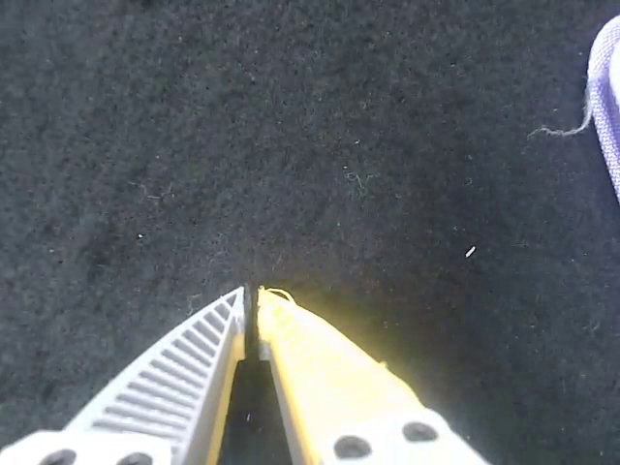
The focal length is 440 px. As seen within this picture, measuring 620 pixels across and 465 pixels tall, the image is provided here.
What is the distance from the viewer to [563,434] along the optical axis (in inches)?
5.90

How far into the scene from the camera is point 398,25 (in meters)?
0.154

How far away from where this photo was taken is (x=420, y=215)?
0.492 feet

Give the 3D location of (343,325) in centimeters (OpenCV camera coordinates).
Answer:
(1.5, 3.2, 14.4)

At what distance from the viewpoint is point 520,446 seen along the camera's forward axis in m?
0.148

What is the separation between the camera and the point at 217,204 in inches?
5.63

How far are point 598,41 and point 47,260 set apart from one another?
0.672 ft

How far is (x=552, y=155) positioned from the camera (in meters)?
0.157

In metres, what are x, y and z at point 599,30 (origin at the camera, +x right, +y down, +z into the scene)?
(0.112, -0.073, 0.163)

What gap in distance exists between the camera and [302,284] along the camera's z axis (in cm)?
14.4

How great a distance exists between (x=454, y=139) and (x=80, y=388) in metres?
0.145

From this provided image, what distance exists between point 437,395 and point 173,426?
0.323ft

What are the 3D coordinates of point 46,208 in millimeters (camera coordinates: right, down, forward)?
(-78, -6, 137)

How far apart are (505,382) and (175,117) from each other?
14.0cm

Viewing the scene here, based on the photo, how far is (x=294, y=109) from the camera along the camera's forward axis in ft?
0.485

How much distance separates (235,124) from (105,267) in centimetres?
6.2

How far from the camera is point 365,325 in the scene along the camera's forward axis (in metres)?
0.145
